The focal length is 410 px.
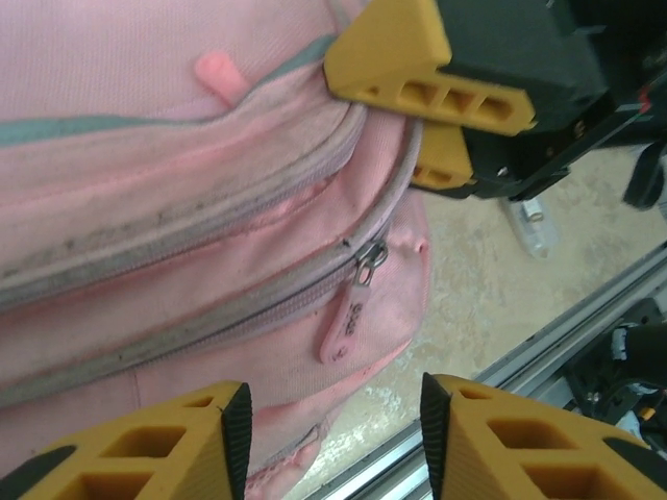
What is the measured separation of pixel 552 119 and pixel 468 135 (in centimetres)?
3.6

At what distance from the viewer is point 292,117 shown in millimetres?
127

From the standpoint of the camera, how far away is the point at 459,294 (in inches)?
13.86

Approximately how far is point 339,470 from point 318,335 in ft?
0.557

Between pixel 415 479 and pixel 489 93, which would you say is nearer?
pixel 489 93

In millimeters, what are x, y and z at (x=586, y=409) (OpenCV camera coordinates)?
(240, 150, 379)

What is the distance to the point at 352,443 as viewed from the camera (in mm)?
272

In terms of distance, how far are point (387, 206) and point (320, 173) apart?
0.025 metres

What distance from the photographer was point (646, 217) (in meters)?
0.547

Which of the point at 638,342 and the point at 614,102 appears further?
the point at 638,342

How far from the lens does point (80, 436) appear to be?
0.068 meters

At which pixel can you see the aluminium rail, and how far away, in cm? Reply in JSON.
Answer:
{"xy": [541, 344], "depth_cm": 38.3}

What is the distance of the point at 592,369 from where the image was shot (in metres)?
0.394

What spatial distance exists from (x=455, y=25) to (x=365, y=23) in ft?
0.077

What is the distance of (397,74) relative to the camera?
10.5 cm

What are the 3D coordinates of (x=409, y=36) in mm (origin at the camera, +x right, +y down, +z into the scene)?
(19, -51, 98)

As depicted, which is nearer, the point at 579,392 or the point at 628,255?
the point at 579,392

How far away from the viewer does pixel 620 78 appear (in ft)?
0.396
